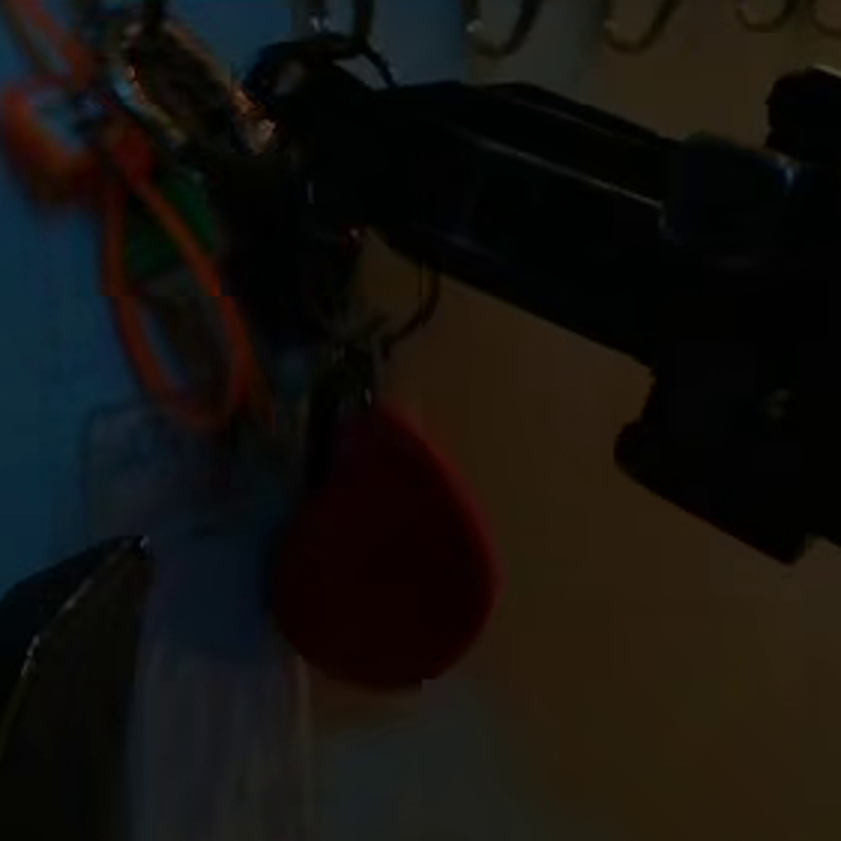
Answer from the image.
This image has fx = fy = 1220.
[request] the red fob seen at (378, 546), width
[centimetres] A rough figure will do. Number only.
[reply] 4
